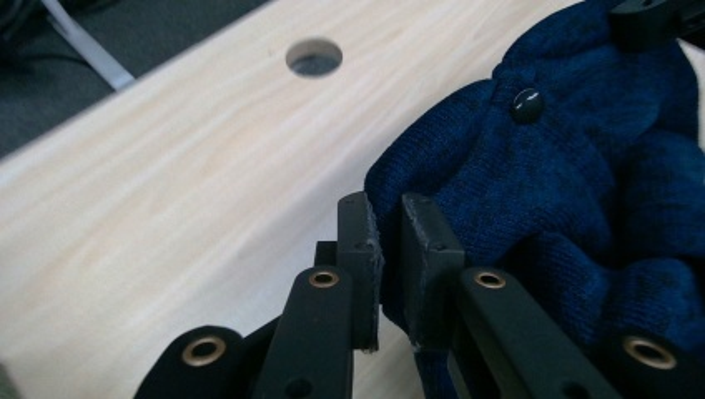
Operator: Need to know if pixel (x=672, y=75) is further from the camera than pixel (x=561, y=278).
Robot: yes
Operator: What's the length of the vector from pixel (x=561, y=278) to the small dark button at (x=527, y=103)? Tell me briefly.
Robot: It's about 0.050 metres.
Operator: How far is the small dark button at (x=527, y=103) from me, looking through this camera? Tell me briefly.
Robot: I'd say 0.105 metres.
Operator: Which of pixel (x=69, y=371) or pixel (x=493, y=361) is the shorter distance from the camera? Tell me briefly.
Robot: Going with pixel (x=493, y=361).
